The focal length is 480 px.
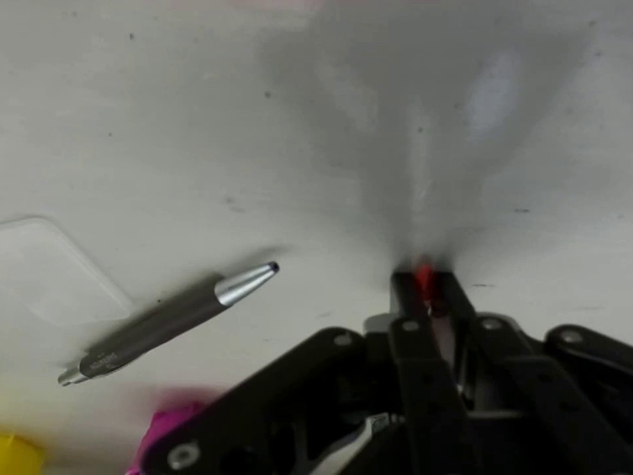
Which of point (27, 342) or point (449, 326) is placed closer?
point (449, 326)

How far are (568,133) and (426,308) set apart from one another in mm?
60

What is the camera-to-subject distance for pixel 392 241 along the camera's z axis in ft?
0.503

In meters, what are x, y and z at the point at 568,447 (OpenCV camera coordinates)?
(0.040, 0.033, 0.074)

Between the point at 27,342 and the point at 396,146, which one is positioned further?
the point at 27,342

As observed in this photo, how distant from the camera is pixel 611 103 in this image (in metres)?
0.113

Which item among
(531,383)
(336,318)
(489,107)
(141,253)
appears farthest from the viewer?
(336,318)

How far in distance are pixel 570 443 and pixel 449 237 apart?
8.2 centimetres

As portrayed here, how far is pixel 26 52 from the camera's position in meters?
0.110

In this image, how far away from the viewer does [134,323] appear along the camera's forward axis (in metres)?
0.194

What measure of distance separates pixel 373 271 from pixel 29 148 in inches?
4.20

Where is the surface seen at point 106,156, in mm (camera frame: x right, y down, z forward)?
(-56, -22, 132)

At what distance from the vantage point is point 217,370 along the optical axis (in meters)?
0.224

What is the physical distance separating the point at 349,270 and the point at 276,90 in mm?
72

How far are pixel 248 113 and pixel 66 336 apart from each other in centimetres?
14.1

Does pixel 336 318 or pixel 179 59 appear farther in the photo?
pixel 336 318

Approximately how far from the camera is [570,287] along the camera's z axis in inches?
6.62

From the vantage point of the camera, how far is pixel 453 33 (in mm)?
102

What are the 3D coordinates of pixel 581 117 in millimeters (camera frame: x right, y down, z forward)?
(65, -29, 116)

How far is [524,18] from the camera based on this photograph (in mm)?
99

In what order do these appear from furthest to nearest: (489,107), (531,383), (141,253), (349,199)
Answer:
1. (141,253)
2. (349,199)
3. (489,107)
4. (531,383)

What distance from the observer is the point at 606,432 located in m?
0.078

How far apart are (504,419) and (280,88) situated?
0.086 m
